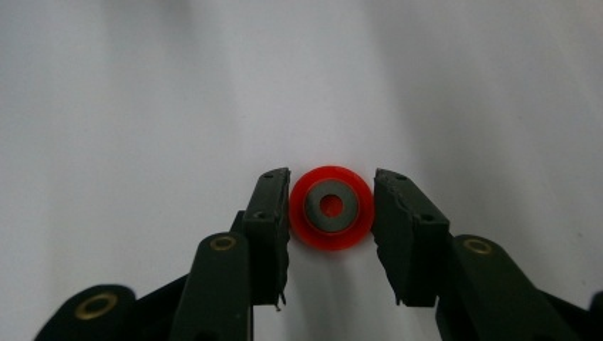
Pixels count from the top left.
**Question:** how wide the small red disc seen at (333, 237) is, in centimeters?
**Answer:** 2

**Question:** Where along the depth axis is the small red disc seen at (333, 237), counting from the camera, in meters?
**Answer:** 0.09

